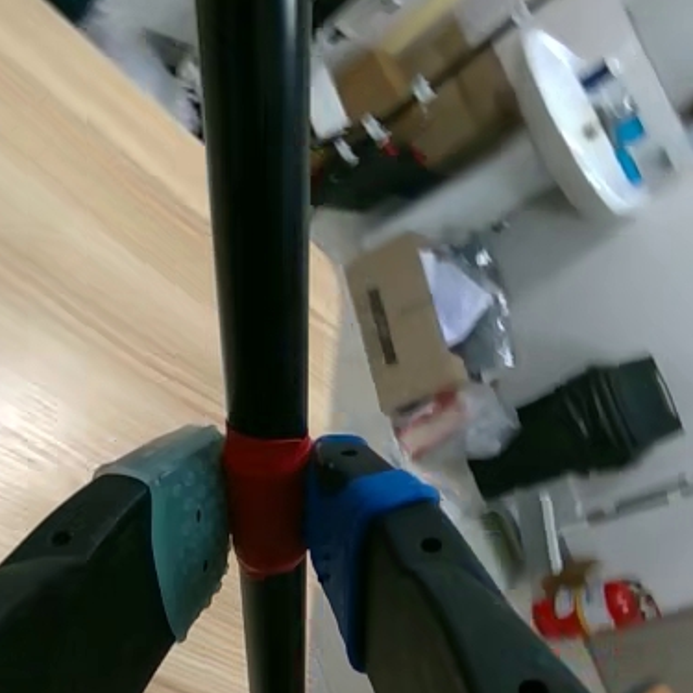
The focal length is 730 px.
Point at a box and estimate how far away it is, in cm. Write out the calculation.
Location: (411, 363)
Edge pixels: (380, 247), (425, 396)
Apparent span = √((425 - 380)² + (396 - 247)²) = 156 px
Actual span ≈ 47.9 cm
Depth = focal length · actual span / apparent span = 730 · 47.9 / 156 = 224.1 cm
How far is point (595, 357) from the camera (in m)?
2.355
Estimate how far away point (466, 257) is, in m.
2.295
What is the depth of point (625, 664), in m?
2.529
